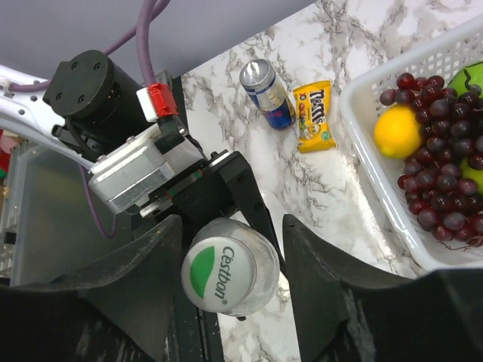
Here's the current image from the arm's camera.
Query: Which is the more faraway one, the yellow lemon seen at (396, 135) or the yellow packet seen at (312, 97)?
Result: yellow packet
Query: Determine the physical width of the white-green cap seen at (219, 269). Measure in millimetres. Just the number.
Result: 31
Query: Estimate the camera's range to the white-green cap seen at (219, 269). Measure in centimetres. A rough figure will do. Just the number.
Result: 13
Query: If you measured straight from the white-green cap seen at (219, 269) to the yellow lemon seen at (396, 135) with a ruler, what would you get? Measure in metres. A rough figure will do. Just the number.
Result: 0.34
